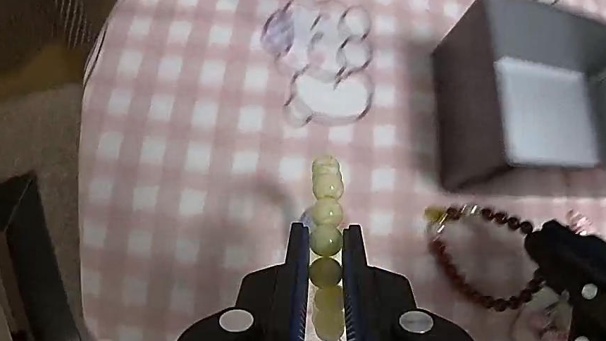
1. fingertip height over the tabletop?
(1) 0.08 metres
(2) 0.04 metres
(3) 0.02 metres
1
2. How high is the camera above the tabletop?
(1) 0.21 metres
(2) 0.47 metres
1
